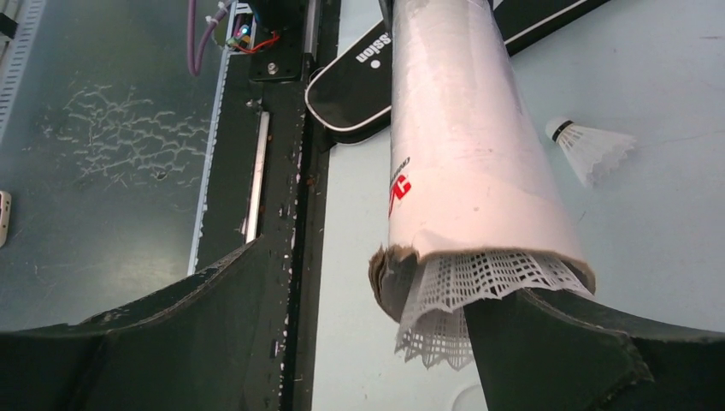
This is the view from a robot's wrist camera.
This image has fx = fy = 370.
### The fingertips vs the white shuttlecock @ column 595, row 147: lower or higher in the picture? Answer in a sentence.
The fingertips are lower in the picture.

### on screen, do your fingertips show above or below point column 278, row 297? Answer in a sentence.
The fingertips appear above point column 278, row 297 in the camera image.

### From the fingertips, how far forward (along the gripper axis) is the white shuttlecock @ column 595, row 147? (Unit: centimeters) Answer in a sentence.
The remaining forward travel before the fingers are even with the white shuttlecock @ column 595, row 147 is 18.4 cm.

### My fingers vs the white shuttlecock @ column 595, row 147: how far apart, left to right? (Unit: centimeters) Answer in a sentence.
The off-center distance of the white shuttlecock @ column 595, row 147 from the gripper centerline is 22.4 cm right.

